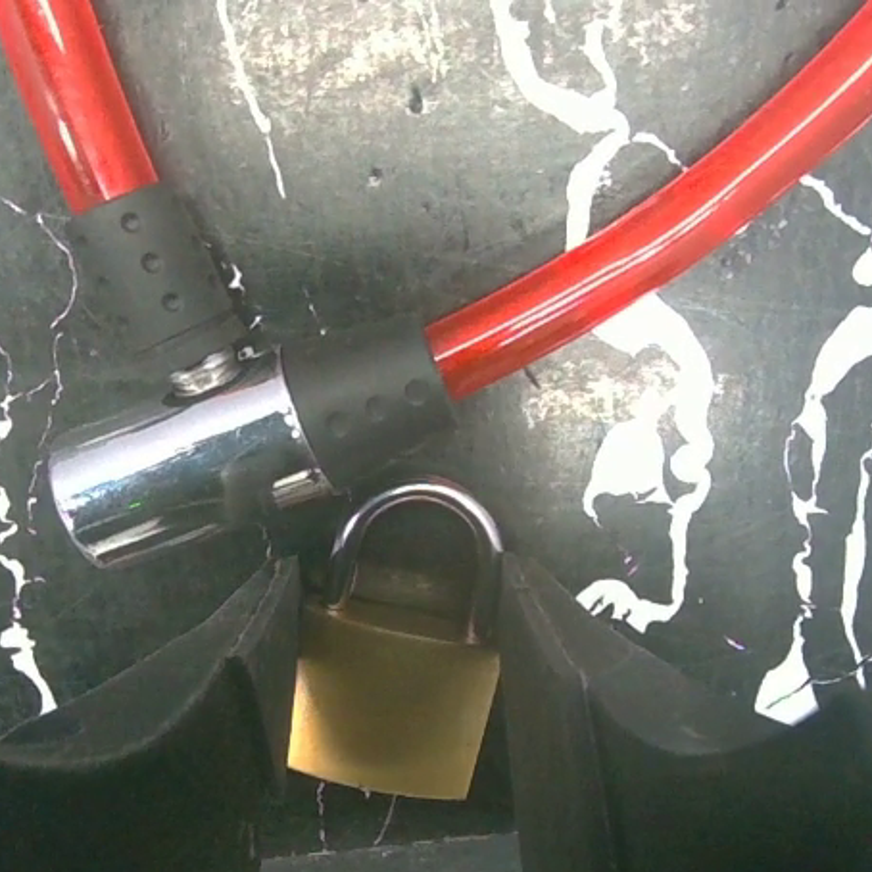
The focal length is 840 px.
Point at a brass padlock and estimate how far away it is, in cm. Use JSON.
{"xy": [398, 663], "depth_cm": 14.4}
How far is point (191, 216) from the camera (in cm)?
13.3
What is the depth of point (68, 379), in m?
0.141
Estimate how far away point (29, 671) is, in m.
0.156
